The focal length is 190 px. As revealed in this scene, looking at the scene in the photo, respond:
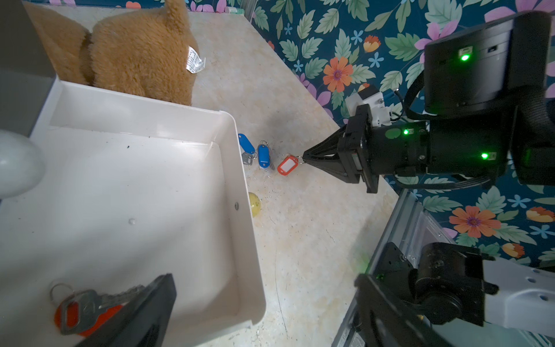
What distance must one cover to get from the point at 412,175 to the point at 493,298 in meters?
0.15

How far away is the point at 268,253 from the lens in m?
0.31

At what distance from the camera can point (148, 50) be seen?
8.92 inches

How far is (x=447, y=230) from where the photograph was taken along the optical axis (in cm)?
55.9

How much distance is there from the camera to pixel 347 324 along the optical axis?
0.31 meters

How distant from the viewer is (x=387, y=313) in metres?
0.07

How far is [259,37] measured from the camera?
0.62 meters

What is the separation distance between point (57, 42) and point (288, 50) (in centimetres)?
56.8

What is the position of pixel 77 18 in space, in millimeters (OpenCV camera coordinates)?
(-354, -273, 358)

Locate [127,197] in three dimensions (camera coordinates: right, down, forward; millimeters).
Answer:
(-138, 21, 189)

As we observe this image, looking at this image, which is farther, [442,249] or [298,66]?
[298,66]

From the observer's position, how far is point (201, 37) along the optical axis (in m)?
0.48

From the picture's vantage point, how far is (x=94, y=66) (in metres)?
0.23

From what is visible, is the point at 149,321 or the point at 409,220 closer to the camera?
the point at 149,321

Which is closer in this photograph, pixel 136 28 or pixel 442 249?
pixel 136 28

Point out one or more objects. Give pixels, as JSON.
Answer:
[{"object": "drawer", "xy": [240, 240]}]

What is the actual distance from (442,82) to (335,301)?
0.32 metres

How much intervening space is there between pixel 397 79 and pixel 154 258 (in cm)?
60.3
